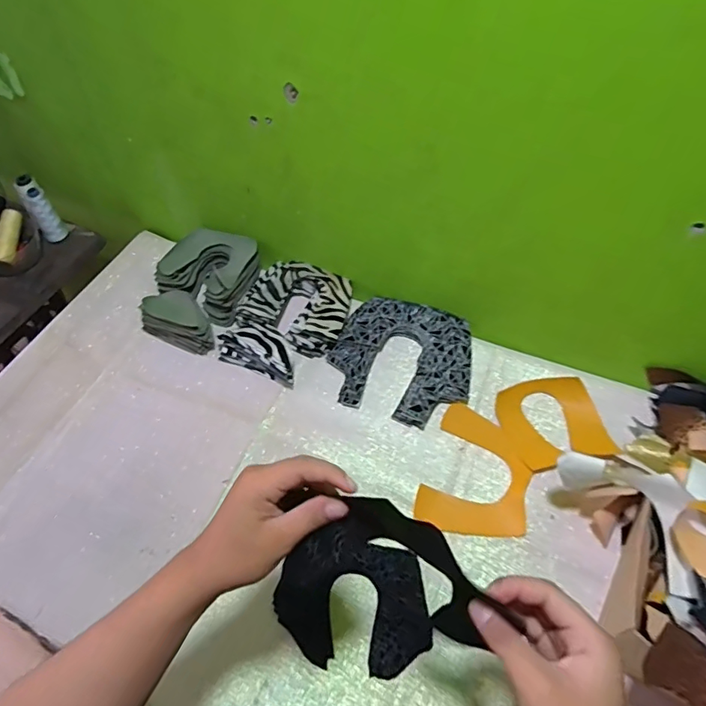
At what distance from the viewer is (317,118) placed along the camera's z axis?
0.615m

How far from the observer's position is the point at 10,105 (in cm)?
81.0

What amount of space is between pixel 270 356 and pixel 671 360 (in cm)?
51.3

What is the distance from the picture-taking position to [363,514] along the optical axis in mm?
618

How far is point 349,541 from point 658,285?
0.457 metres

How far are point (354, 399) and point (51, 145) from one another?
0.784 m

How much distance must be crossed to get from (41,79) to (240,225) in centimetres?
45.1

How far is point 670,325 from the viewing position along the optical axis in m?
0.653

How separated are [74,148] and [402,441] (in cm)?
80.3

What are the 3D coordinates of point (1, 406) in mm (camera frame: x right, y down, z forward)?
(-534, 81, 684)

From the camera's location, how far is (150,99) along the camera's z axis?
27.40 inches

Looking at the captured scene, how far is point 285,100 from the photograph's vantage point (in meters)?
0.594

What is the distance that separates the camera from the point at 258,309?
771 millimetres

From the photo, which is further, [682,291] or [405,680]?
[682,291]

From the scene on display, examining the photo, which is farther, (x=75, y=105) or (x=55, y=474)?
(x=75, y=105)

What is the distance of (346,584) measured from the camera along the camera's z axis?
587 millimetres

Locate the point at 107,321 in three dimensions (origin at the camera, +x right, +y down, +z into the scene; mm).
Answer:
(-424, -56, 792)

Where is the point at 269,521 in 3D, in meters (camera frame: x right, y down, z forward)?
(-0.059, 0.112, 0.339)

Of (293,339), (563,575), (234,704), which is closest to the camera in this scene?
(234,704)

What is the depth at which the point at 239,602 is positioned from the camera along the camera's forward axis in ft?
1.866

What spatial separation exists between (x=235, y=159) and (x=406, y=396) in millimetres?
427

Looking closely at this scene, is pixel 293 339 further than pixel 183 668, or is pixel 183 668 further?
pixel 293 339

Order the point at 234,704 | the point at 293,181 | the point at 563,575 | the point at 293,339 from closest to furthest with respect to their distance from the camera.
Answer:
the point at 234,704
the point at 563,575
the point at 293,181
the point at 293,339
